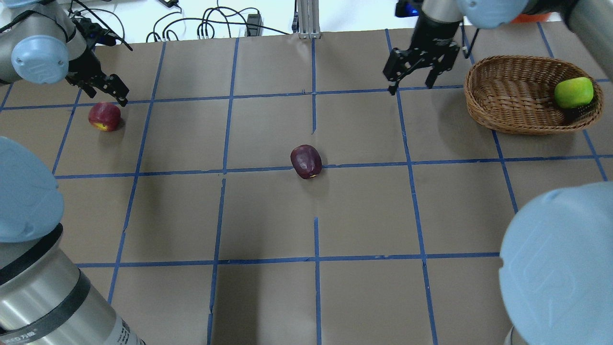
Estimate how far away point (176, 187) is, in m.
0.880
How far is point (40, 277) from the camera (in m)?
0.344
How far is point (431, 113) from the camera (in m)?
0.937
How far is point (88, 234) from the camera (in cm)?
83.8
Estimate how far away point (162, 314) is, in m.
0.751
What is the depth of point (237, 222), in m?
0.834
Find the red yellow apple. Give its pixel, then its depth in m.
(105, 116), 0.911 m
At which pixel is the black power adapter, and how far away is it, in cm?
(252, 30), 116.9 cm
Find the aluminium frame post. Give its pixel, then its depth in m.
(308, 10), 0.974 m
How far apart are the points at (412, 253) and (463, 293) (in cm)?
13.5
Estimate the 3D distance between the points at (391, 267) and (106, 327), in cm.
56.9
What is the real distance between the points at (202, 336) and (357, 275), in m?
0.367
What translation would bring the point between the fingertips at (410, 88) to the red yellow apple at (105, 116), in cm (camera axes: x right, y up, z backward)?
-77.8, -3.3, -17.6
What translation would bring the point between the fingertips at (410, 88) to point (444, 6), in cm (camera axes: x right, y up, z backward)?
0.0, 8.9, 18.4
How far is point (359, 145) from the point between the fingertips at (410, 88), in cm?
21.8
